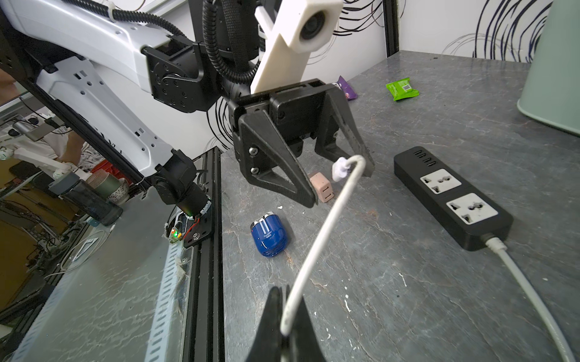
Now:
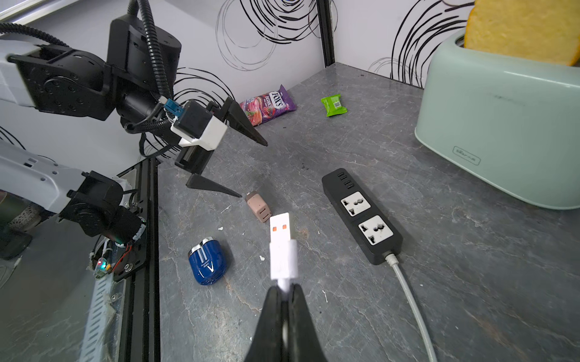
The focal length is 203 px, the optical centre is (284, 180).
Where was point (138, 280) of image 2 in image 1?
[204, 249]
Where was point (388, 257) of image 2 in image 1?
[490, 241]
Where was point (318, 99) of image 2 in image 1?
[382, 85]
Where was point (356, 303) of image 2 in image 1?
[446, 291]
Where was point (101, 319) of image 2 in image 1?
[173, 277]
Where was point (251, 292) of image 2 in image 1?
[314, 268]
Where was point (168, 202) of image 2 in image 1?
[230, 184]
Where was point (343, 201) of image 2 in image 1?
[424, 179]
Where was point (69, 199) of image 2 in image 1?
[155, 171]
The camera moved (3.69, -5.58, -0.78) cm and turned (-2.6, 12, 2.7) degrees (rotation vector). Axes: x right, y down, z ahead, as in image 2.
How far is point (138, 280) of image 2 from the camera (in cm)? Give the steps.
In image 1: (204, 249)
Lens distortion: small, but non-square pixels can throw off triangulation
Depth by eye ≈ 38.7 cm
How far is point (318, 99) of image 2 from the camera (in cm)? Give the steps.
In image 1: (382, 85)
Lens distortion: small, but non-square pixels can throw off triangulation
Depth by eye ≈ 61.5 cm
